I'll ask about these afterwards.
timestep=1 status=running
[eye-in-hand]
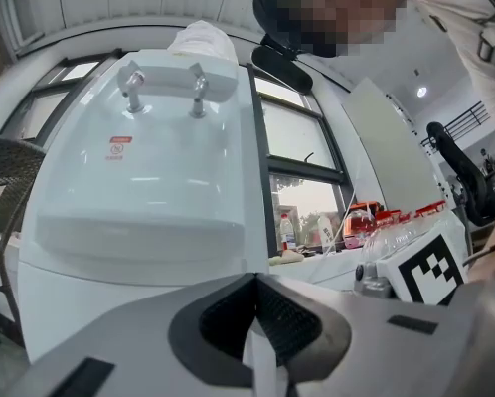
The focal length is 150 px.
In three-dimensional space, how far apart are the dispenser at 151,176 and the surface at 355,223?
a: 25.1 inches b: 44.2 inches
b: 44.2 inches
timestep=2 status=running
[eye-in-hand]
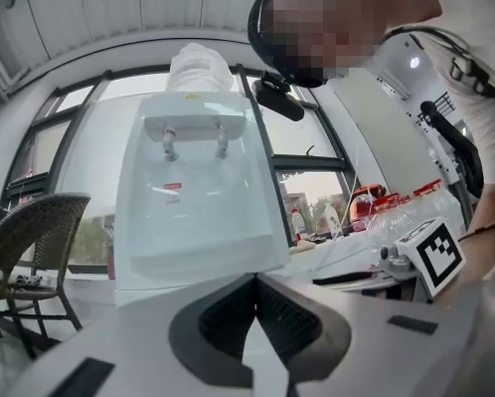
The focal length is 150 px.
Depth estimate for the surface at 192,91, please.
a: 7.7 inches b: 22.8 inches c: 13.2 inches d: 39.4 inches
c: 13.2 inches
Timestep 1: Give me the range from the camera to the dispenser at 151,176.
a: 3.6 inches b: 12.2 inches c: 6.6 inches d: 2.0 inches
c: 6.6 inches
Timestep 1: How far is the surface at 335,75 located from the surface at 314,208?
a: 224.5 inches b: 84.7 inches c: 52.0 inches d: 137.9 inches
b: 84.7 inches
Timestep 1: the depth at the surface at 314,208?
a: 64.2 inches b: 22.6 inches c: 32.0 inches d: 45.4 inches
d: 45.4 inches
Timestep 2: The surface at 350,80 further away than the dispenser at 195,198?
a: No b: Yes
b: Yes
